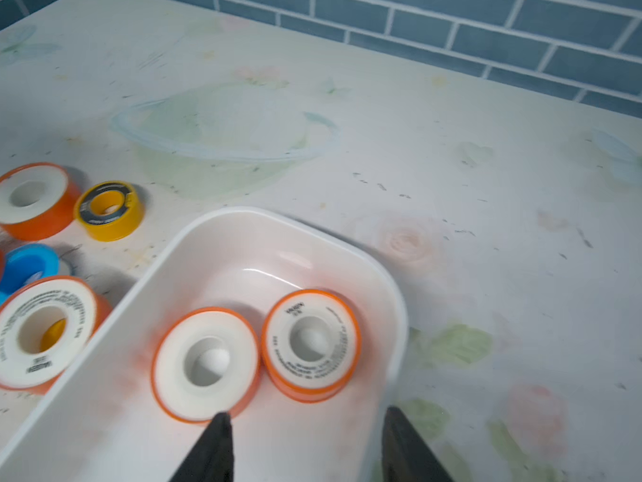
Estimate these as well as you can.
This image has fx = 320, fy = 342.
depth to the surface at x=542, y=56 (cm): 45.6
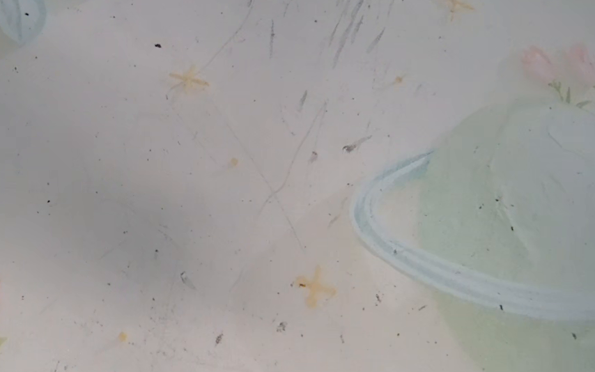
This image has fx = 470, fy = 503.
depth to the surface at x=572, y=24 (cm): 42.9
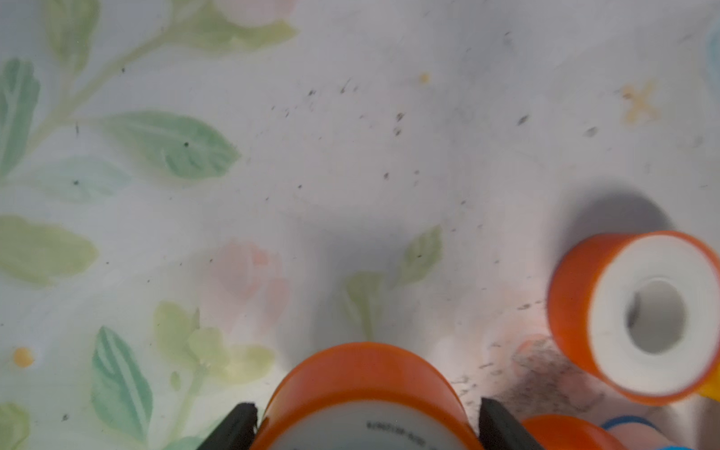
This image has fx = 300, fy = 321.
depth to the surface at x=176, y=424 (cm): 13.4
